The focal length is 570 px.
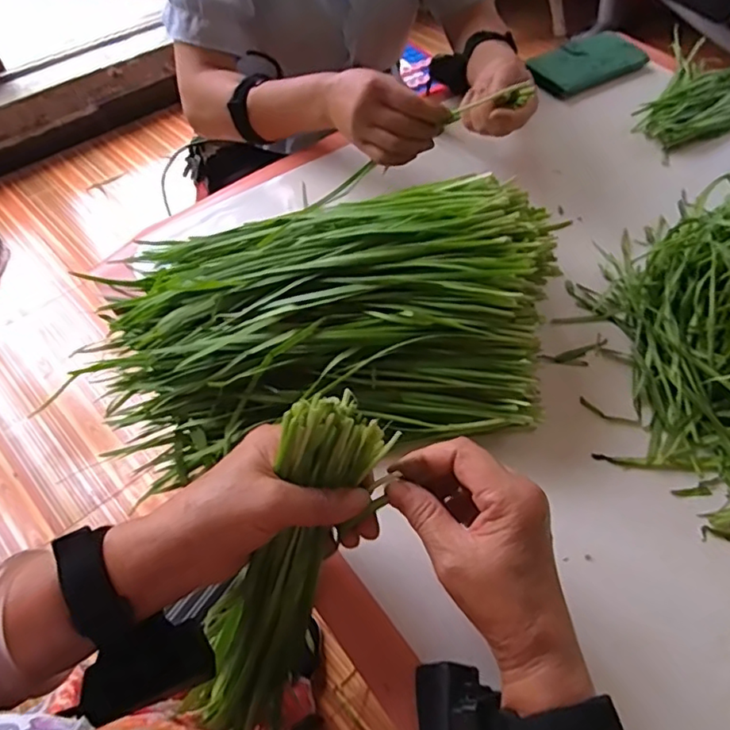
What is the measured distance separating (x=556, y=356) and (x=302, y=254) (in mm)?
228

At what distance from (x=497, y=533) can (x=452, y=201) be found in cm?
26.3

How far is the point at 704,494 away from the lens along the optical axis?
0.411 m

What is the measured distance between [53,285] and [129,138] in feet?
2.314

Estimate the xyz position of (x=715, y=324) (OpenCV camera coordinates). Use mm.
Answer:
(277, -32, 451)

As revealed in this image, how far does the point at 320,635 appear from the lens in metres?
1.022

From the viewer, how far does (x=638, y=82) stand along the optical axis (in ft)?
2.437

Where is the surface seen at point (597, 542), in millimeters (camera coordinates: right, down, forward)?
(160, 122, 393)

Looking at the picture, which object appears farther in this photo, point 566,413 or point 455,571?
point 566,413

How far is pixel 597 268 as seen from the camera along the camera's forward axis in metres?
0.540

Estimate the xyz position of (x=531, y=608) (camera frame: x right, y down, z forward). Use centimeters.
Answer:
(8.2, 12.0, 28.1)

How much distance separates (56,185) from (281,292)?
171.5cm

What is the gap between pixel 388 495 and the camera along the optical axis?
328mm

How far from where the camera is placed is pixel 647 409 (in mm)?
450

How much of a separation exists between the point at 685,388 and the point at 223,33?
0.637 meters

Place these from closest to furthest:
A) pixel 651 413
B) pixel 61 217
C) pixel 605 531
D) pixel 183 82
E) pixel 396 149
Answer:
pixel 605 531
pixel 651 413
pixel 396 149
pixel 183 82
pixel 61 217

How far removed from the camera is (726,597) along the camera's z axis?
1.219ft

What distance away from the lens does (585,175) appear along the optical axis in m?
0.638

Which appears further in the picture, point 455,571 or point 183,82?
point 183,82

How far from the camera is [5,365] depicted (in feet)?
4.516

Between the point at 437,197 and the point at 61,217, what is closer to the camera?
the point at 437,197

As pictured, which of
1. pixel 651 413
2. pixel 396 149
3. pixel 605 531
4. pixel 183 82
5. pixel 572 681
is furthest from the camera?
pixel 183 82

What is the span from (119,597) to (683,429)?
0.399 metres
